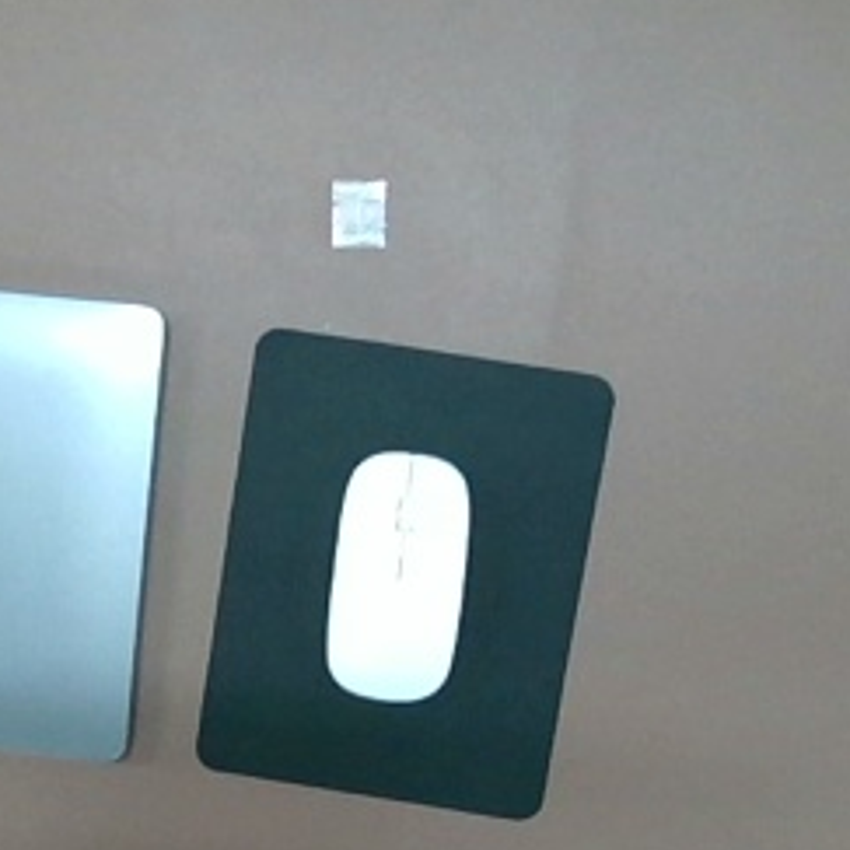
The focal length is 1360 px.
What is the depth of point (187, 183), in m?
0.610
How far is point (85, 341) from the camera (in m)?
0.610
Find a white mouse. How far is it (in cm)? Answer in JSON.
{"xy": [407, 501], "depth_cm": 61.9}
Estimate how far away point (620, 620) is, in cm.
62.0
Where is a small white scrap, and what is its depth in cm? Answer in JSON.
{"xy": [362, 201], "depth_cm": 60.6}
